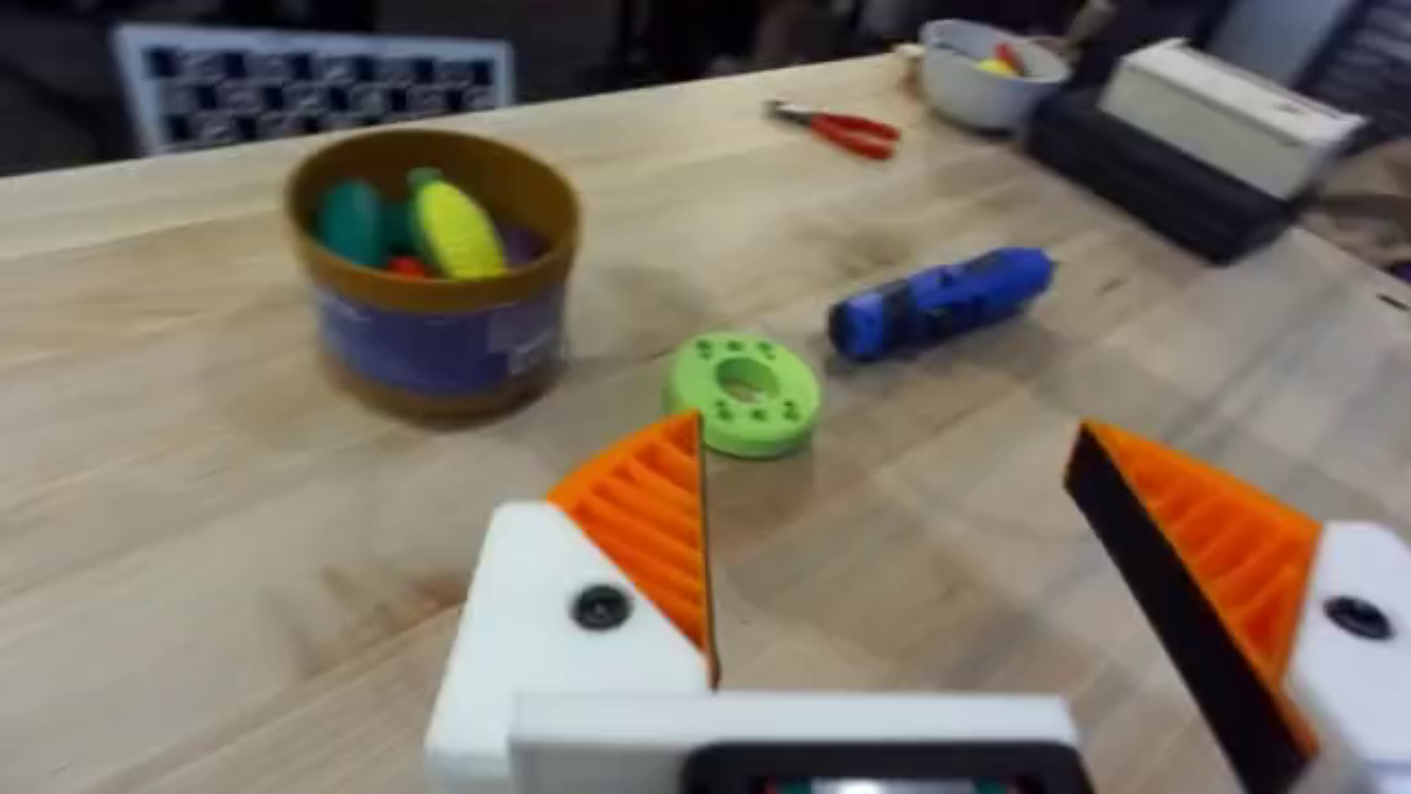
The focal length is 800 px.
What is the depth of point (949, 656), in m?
0.38
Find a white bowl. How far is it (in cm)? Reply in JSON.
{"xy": [977, 98], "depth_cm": 80.4}
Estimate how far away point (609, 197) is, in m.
0.61
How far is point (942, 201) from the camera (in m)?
0.72
